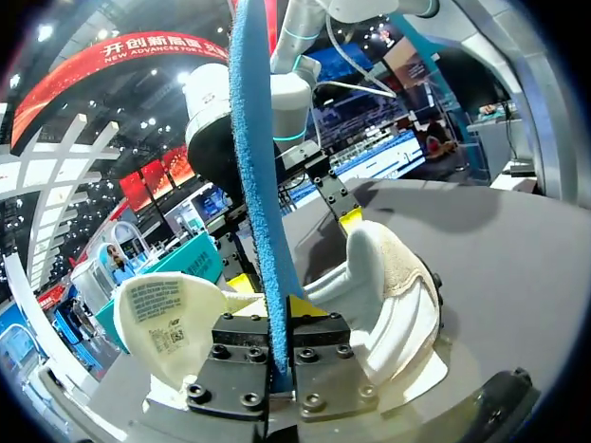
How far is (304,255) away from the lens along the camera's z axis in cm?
40.9

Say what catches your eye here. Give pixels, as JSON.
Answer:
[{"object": "long blue foam insole", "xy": [264, 168]}]

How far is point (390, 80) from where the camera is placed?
3271 mm

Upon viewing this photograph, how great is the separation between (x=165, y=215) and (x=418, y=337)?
6211 millimetres

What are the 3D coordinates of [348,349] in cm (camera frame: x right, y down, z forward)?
(2.1, 5.0, 6.5)

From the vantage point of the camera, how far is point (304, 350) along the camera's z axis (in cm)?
6.4

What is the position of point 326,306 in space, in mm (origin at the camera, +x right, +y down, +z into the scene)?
(24, 65, 142)

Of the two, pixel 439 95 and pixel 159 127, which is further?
pixel 159 127

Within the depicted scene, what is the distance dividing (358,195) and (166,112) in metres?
5.963

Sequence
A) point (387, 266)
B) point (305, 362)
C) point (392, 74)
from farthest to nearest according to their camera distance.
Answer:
point (392, 74) > point (387, 266) > point (305, 362)

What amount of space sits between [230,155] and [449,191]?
1.227ft

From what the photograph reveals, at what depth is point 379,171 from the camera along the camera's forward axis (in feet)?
7.768

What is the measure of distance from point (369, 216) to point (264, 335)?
1.245 feet

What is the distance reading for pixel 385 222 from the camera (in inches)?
13.59

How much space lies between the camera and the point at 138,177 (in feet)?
15.189

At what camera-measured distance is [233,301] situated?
0.121 meters

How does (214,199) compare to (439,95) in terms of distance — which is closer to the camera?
(439,95)

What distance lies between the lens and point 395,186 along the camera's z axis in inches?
19.09
